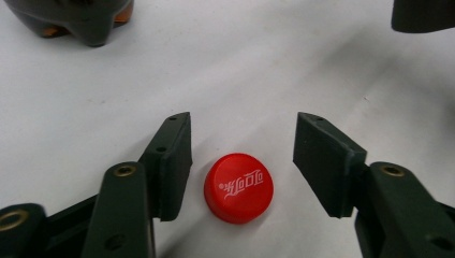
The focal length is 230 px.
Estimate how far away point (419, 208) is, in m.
0.05
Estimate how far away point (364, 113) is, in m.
0.17
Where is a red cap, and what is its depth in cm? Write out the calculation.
Pixel: (239, 187)
Endpoints: (214, 213), (262, 164)
Apparent size = √((262 - 214)² + (213 - 164)²) = 69 px
Physical size ≈ 3.2 cm
Distance = focal length × physical size / apparent size = 230 × 3.2 / 69 = 10.7 cm
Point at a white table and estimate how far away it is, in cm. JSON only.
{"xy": [268, 69], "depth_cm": 16.0}
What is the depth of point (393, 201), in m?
0.05
